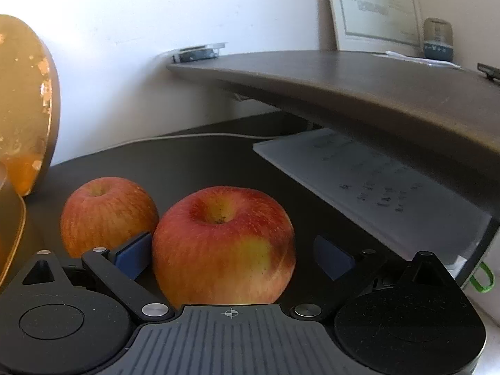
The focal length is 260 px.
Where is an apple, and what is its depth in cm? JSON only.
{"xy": [224, 244], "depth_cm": 9.9}
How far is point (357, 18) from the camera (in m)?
0.45
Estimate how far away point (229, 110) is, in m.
0.49
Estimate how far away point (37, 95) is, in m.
0.27
